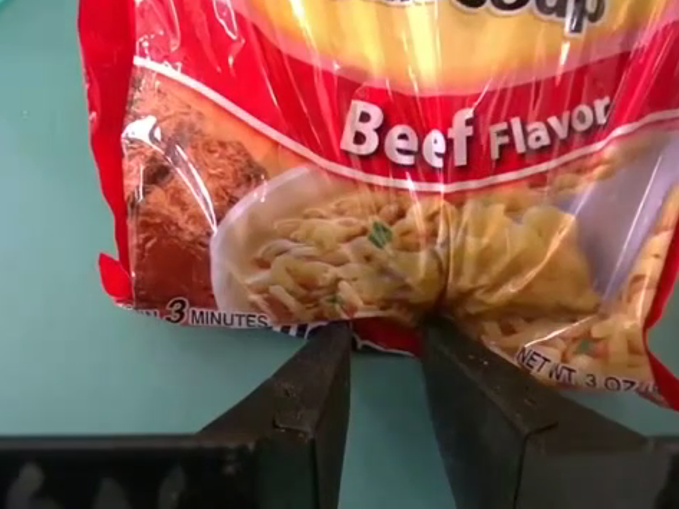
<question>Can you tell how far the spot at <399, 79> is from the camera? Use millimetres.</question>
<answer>The spot at <399, 79> sits 85 millimeters from the camera.</answer>
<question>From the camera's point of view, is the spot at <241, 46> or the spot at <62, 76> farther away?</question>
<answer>Of the spot at <62, 76> and the spot at <241, 46>, the camera is farther from the spot at <62, 76>.</answer>
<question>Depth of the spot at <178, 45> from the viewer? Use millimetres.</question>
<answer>From where the picture was taken, the spot at <178, 45> is about 88 millimeters away.</answer>
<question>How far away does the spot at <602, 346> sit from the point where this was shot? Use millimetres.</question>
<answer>The z-distance from the camera to the spot at <602, 346> is 90 millimeters.</answer>
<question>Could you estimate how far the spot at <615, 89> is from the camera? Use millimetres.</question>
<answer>The range from the camera to the spot at <615, 89> is 85 millimeters.</answer>
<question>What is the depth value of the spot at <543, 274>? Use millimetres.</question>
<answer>The depth of the spot at <543, 274> is 87 millimeters.</answer>
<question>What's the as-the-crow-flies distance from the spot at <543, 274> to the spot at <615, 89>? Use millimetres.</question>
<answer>Measured point to point, the spot at <543, 274> and the spot at <615, 89> are 37 millimeters apart.</answer>
